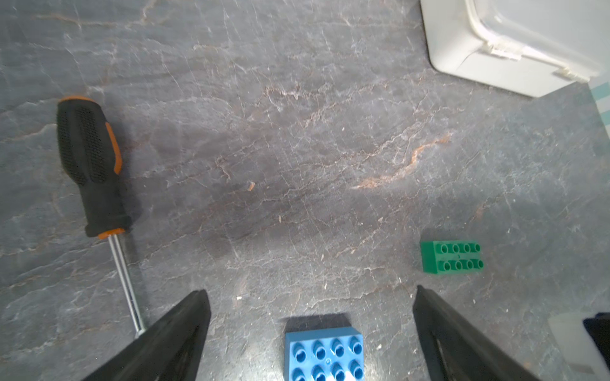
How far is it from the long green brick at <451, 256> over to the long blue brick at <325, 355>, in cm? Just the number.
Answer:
16.1
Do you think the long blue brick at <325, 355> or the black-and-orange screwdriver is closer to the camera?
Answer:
black-and-orange screwdriver
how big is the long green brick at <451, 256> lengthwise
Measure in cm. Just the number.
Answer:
6.8
